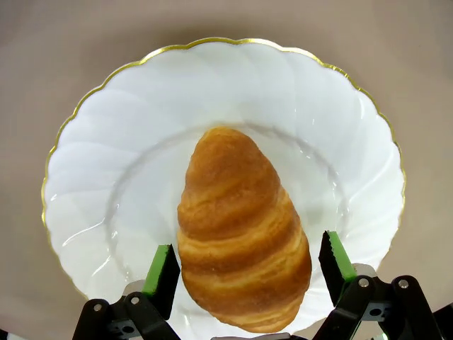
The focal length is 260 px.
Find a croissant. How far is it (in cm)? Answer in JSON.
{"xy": [243, 244], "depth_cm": 10.7}
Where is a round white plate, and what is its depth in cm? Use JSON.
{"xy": [118, 159], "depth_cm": 11.5}
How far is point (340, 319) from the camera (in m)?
0.075
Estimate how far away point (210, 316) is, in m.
0.176
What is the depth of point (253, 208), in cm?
10.6
